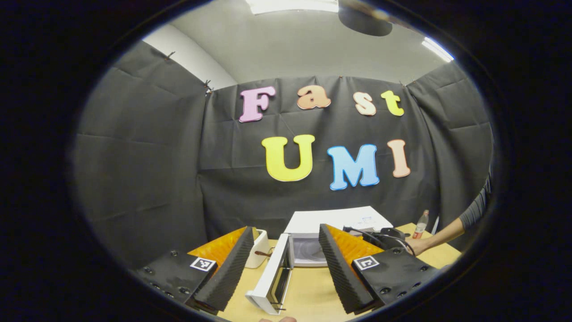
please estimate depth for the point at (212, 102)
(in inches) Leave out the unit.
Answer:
42.8
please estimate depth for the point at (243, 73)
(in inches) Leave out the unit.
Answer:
91.5
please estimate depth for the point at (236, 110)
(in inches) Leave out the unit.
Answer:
41.6
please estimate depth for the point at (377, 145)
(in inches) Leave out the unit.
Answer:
35.2
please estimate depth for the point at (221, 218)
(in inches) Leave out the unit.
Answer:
34.3
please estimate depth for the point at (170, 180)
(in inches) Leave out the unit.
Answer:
25.7
